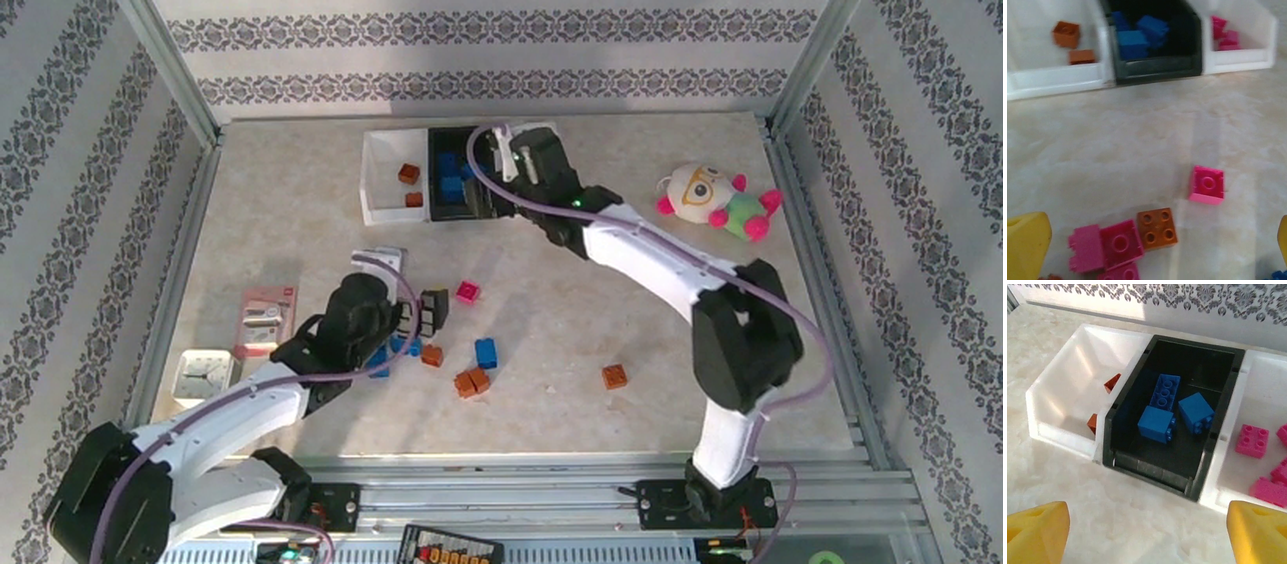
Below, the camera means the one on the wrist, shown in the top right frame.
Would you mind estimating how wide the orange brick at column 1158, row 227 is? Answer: Around 3.2 cm, I'd say.
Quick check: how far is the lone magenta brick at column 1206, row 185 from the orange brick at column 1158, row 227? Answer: Looks like 6.6 cm.
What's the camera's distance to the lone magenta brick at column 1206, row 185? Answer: The camera is 23.1 cm from the lone magenta brick at column 1206, row 185.
